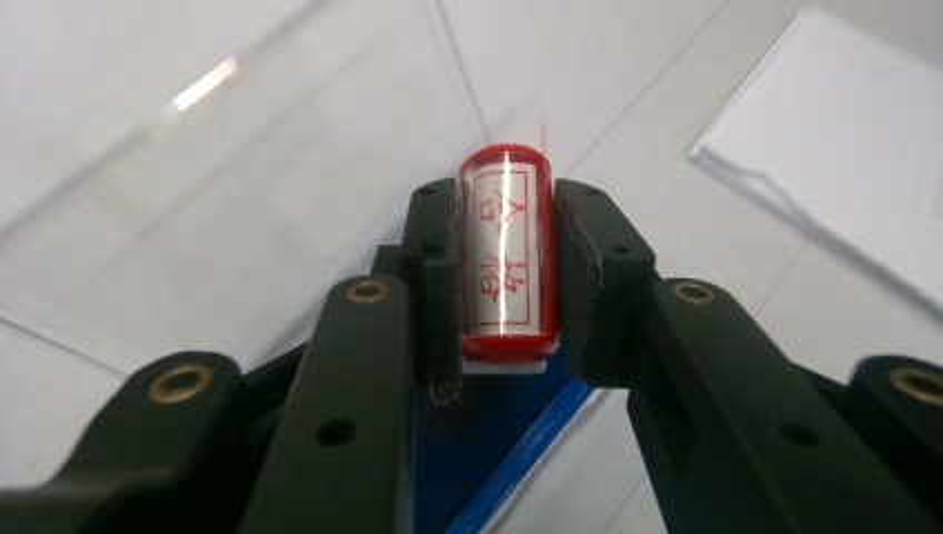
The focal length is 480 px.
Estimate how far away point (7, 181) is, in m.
0.208
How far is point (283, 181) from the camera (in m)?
0.206
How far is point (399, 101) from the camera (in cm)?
22.0
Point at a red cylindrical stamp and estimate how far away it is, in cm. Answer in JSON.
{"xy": [505, 185], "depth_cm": 10.5}
